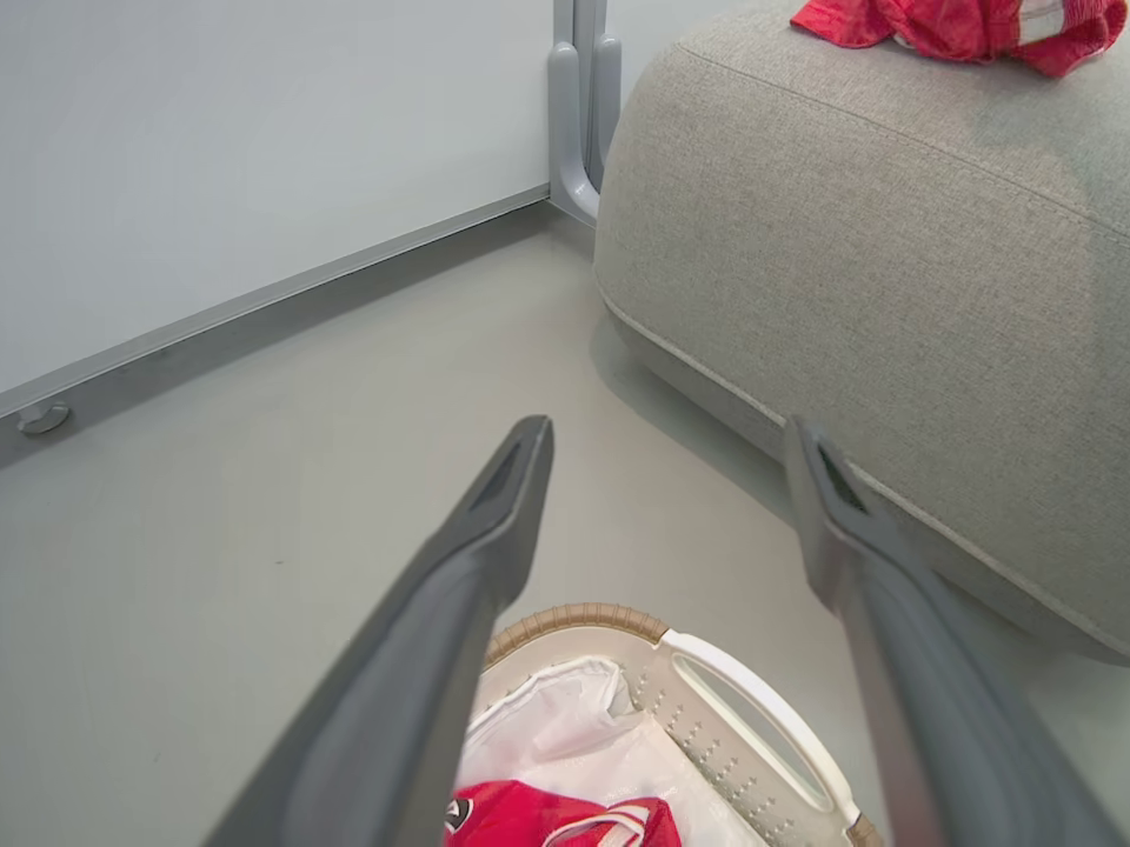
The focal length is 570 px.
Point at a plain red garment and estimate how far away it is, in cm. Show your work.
Position in the image: (1051, 33)
Opposite edges: (823, 38), (1116, 38)
Span in pixels = 1116 − 823 = 293 px
Physical span ≈ 16.5 cm
Depth = focal length × physical span ÷ span in pixels = 570 × 16.5 ÷ 293 = 32.1 cm
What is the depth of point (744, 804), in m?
0.304
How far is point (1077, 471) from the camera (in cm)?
31.6
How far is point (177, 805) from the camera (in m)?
0.324
